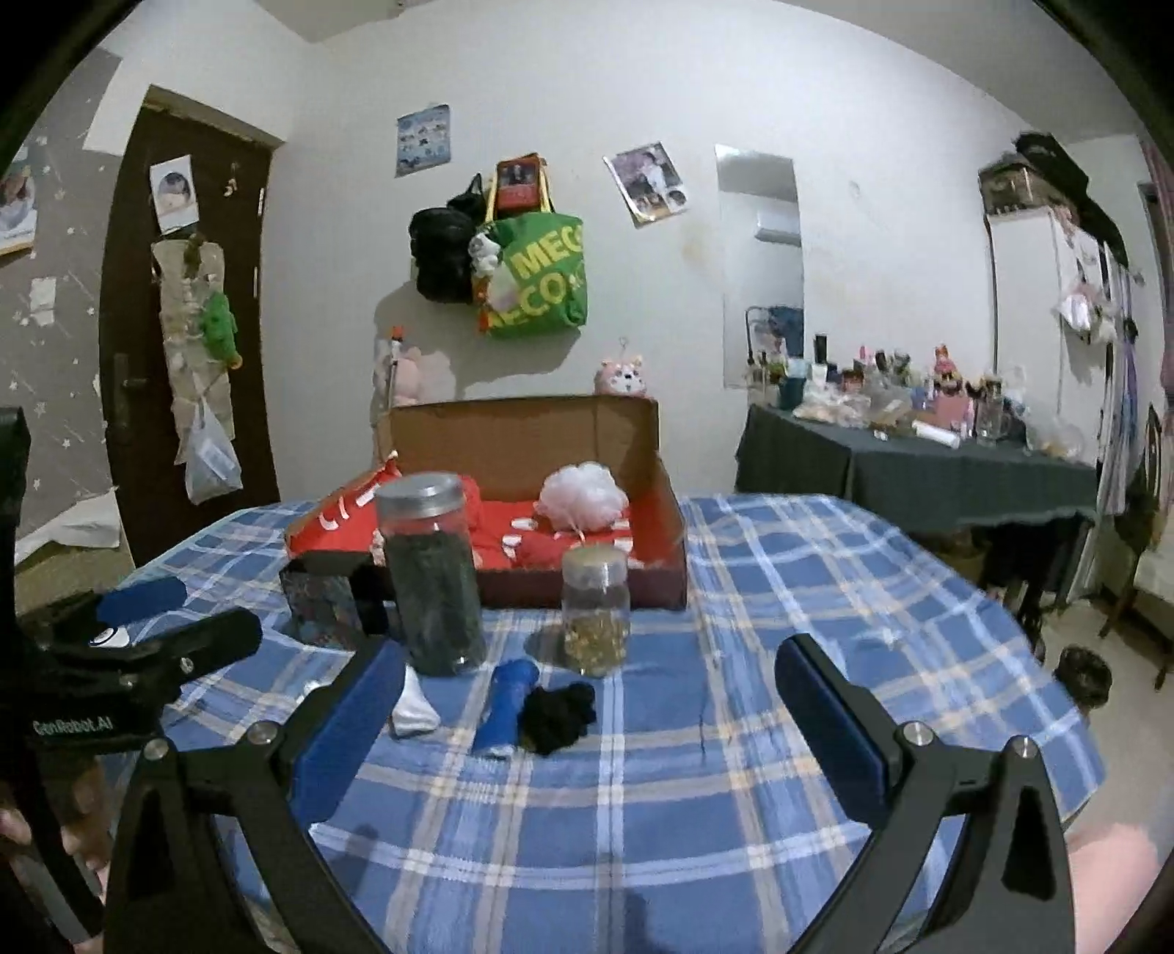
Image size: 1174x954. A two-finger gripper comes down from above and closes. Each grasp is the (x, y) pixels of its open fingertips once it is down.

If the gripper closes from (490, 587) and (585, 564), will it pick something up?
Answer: No

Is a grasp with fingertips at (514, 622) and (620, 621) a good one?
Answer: No

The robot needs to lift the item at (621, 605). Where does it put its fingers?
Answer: [[546, 601], [644, 600]]

